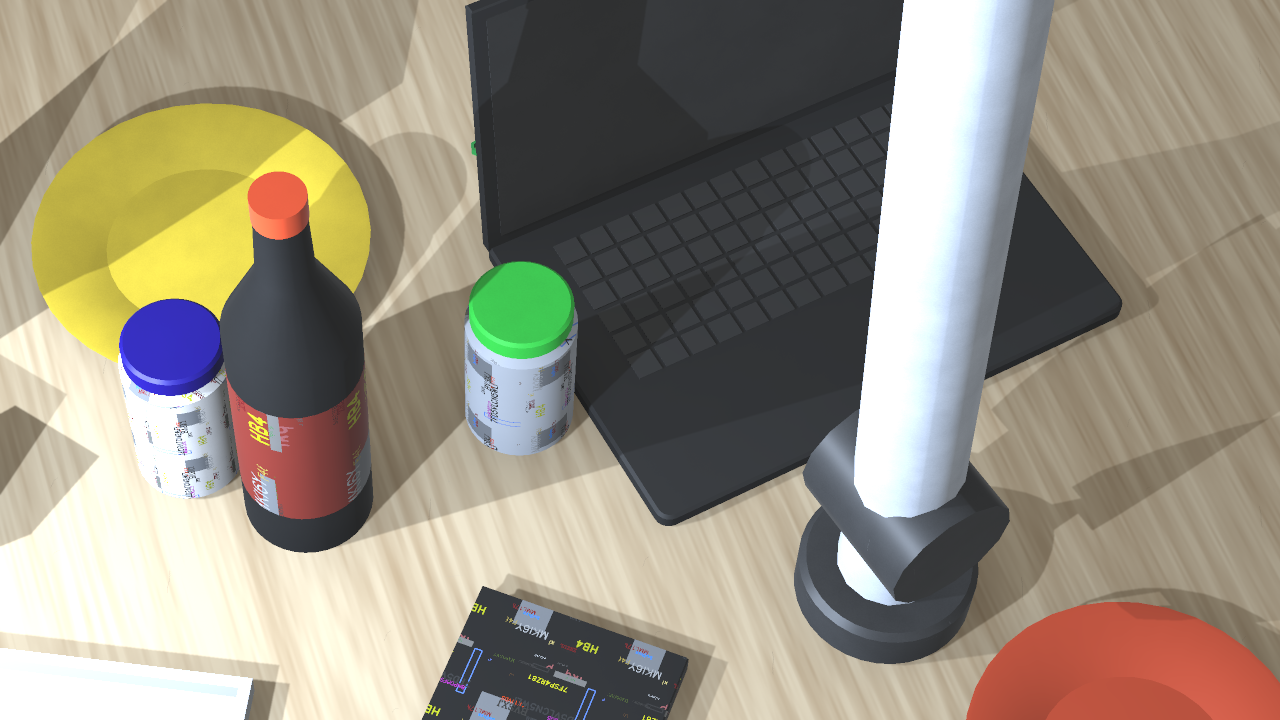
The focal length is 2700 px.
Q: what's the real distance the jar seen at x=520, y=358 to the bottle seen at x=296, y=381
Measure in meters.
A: roughly 0.16 metres
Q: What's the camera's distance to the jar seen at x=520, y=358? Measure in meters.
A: roughly 1.54 metres
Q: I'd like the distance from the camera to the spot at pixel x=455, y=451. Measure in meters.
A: roughly 1.63 metres
